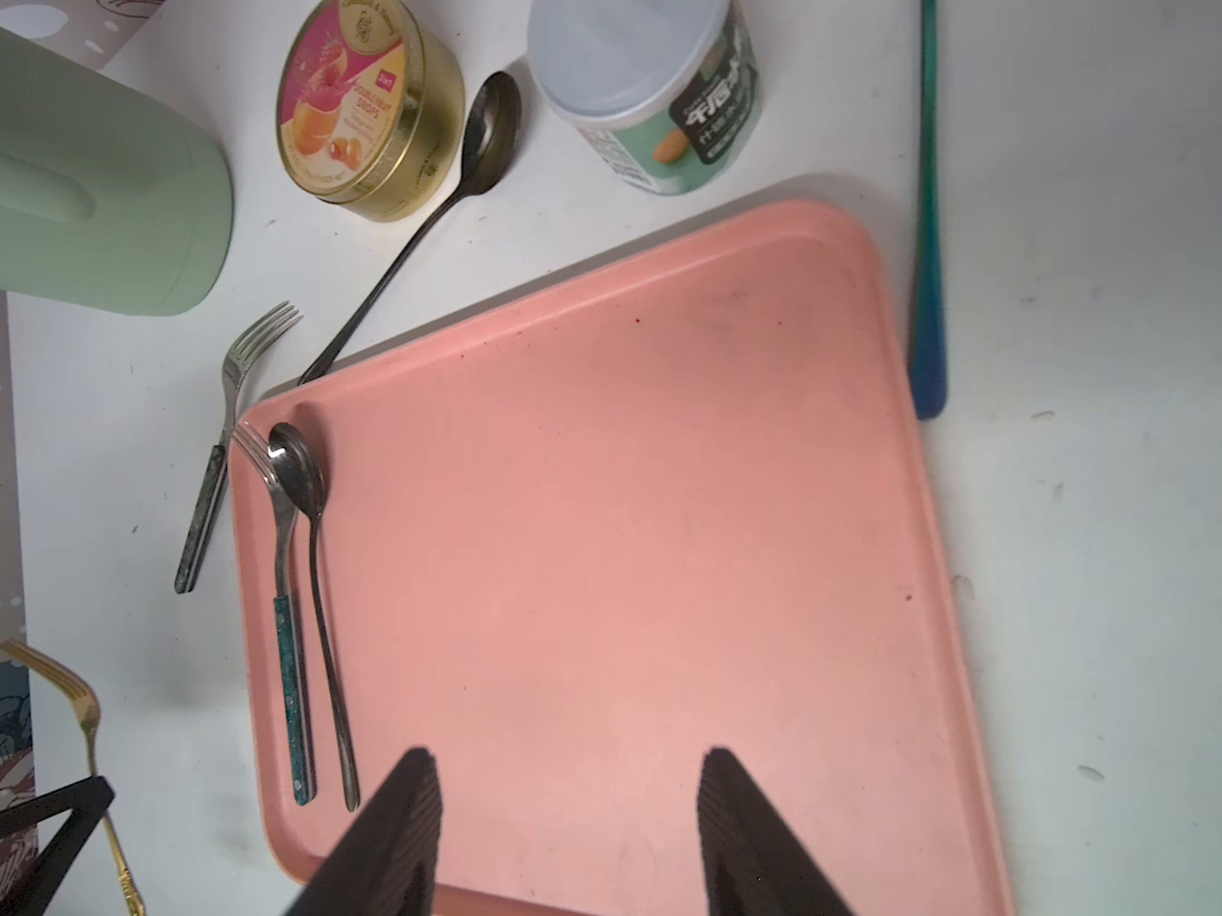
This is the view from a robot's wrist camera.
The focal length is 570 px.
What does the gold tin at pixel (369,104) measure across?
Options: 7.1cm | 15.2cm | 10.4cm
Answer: 10.4cm
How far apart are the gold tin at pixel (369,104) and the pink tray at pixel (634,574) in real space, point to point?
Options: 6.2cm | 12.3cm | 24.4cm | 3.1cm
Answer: 24.4cm
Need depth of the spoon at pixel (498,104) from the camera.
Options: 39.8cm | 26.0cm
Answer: 26.0cm
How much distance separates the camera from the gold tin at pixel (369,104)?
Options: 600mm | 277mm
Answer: 277mm
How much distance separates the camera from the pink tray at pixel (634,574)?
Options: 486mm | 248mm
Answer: 248mm
